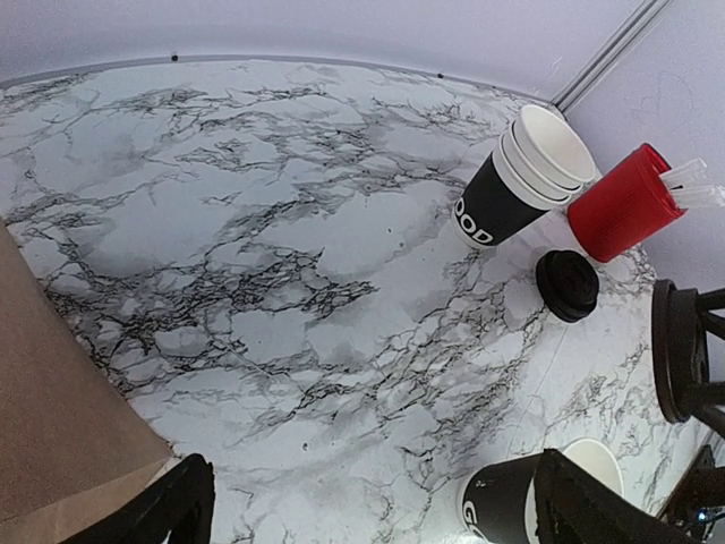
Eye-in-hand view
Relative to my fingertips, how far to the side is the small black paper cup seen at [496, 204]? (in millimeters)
Right 114 millimeters.
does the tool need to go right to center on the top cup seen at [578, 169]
Yes.
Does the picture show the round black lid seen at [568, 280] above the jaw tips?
Yes.
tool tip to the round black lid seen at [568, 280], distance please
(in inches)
Approx. 14.9 inches.
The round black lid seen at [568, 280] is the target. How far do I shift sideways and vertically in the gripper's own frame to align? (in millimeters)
Right 223 millimeters, down 78 millimeters.
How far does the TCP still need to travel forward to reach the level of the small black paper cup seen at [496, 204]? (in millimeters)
Approx. 266 millimeters.
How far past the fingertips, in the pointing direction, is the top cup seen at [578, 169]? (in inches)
Approx. 9.7 inches.
